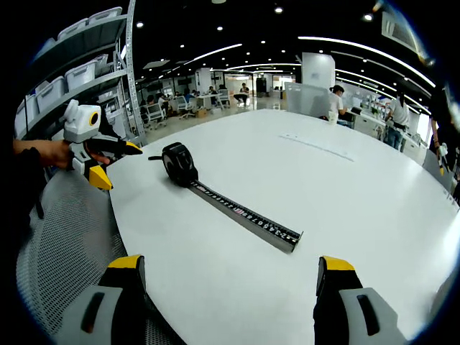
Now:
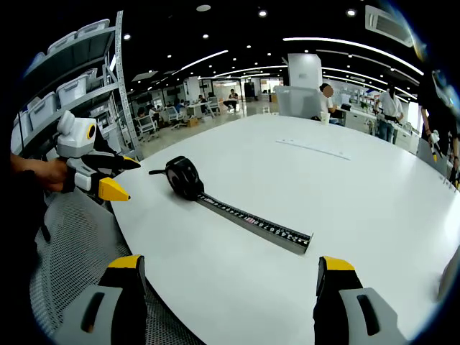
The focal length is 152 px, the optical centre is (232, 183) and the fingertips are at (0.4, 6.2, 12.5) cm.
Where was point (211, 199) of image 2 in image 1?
[203, 187]
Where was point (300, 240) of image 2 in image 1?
[288, 237]
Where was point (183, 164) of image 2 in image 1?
[178, 150]
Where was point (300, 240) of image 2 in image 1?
[289, 237]
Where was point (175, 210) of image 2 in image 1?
[167, 195]
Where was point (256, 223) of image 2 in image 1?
[245, 215]
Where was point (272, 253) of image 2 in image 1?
[257, 247]
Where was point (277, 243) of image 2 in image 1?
[264, 238]
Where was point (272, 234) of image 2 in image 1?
[260, 228]
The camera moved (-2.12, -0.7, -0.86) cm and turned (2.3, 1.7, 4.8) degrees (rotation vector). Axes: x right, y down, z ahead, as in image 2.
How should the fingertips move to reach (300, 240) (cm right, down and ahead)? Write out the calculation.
Same point in image 1: (288, 237)
Lens distortion: too large to triangulate
Depth ≈ 19.0 cm
Right of the camera ≈ 9.6 cm
Down from the camera ≈ 8.1 cm
Offset = (right, down, depth) - fingertips = (9.6, 8.1, 19.0) - (0.4, 6.2, 12.5) = (9.2, 1.9, 6.5) cm
Would the fingertips close on that exact spot? no
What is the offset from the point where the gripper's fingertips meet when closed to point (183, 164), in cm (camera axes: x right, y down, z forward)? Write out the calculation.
Same point in image 1: (178, 150)
Lens distortion: too large to triangulate
Depth ≈ 29.5 cm
Right of the camera ≈ -9.8 cm
Down from the camera ≈ -3.9 cm
Offset = (right, down, depth) - fingertips = (-9.8, -3.9, 29.5) - (0.4, 6.2, 12.5) = (-10.2, -10.1, 17.0) cm
Would the fingertips close on that exact spot? no
